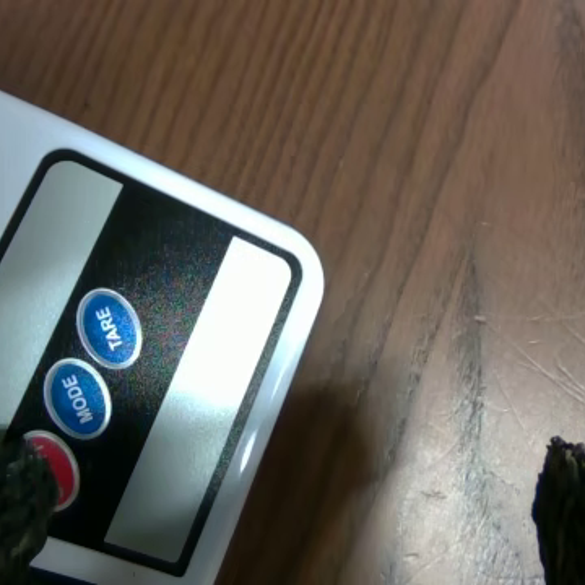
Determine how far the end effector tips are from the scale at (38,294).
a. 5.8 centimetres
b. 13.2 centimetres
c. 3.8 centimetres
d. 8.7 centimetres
a
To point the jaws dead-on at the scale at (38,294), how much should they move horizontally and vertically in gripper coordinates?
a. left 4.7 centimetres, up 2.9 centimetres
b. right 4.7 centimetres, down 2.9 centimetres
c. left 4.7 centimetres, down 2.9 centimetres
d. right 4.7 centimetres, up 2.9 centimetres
a
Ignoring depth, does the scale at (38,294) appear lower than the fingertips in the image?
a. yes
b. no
b
